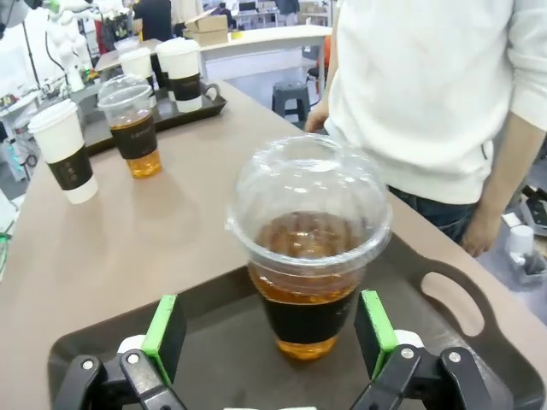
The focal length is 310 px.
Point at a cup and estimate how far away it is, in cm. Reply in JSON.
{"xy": [309, 248], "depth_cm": 15.1}
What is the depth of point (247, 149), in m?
0.548
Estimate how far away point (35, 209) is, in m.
0.462
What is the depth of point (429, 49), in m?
0.359
